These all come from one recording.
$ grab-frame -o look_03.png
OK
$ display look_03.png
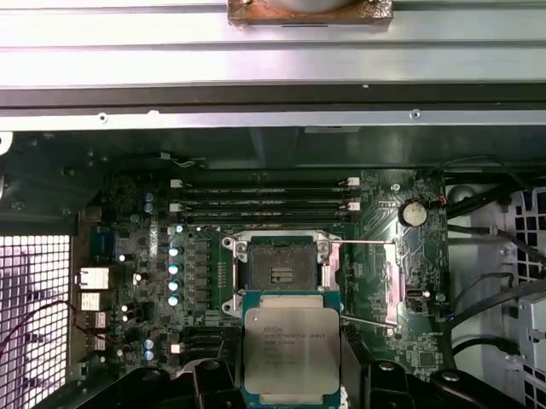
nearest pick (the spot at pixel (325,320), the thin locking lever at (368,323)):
The spot at pixel (325,320).
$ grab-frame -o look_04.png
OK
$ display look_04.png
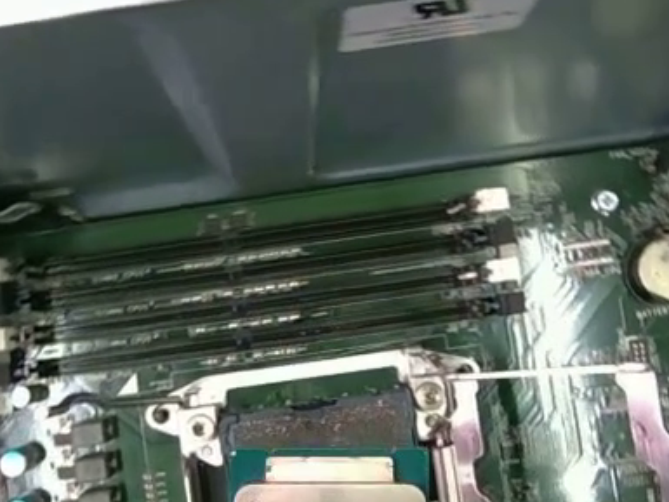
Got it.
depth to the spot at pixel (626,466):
21.4cm.
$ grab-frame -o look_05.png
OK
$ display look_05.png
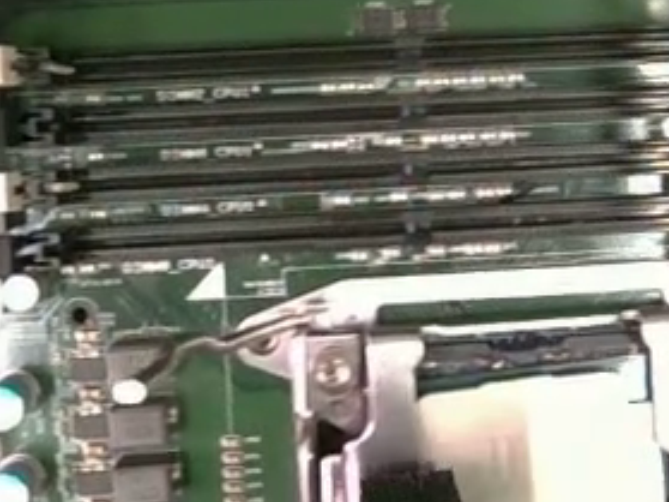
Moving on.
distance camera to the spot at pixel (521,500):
17.1cm.
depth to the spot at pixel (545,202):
17.1cm.
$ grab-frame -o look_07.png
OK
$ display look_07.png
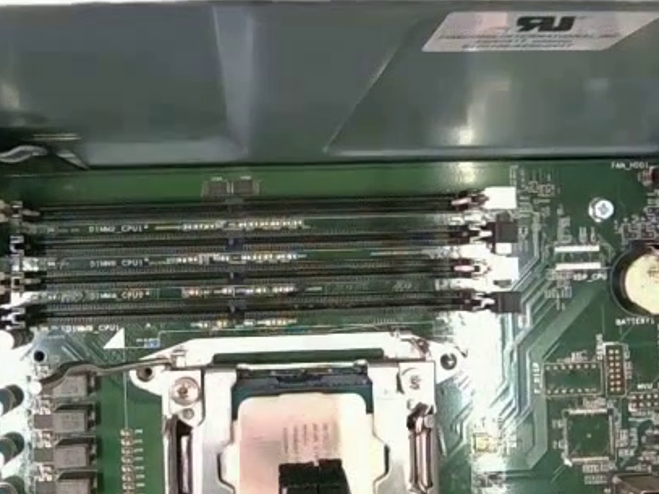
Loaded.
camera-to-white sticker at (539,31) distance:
9.7cm.
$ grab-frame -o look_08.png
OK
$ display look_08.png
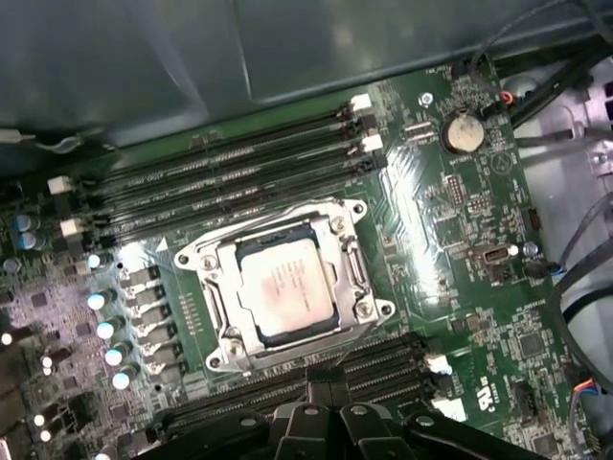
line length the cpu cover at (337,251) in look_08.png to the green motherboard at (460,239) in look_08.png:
6.9cm.
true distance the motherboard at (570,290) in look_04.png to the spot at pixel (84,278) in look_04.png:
15.1cm.
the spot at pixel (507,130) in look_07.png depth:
17.1cm.
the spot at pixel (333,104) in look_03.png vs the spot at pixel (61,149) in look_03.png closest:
The spot at pixel (333,104) in look_03.png.
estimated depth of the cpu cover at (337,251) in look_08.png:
19.5cm.
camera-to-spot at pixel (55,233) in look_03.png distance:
24.1cm.
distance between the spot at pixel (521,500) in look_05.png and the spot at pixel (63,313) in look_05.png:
8.7cm.
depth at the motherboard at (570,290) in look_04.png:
21.9cm.
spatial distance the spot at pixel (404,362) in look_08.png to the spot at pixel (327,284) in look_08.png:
6.0cm.
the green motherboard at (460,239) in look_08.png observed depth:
20.7cm.
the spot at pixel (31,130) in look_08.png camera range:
15.4cm.
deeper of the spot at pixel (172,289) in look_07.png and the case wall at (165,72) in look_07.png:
The spot at pixel (172,289) in look_07.png.
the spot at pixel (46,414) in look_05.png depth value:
17.4cm.
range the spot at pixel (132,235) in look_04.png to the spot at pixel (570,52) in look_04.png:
13.7cm.
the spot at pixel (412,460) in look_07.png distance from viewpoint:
19.9cm.
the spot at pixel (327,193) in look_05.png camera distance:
17.0cm.
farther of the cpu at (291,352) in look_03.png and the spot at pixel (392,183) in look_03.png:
The spot at pixel (392,183) in look_03.png.
